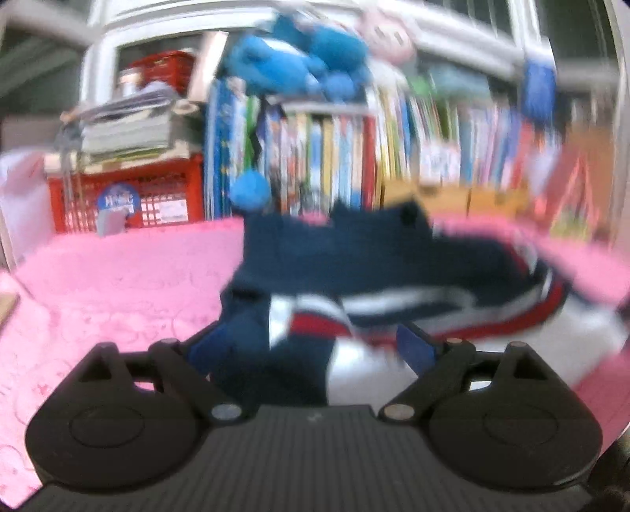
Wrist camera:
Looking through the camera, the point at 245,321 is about 22.9 cm away.
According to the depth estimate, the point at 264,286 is 27.4 cm from the camera.
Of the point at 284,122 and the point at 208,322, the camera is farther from the point at 284,122.
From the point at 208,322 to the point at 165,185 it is 35.4 cm.
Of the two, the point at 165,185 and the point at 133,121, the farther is the point at 165,185.
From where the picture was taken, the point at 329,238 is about 36.8 cm away.
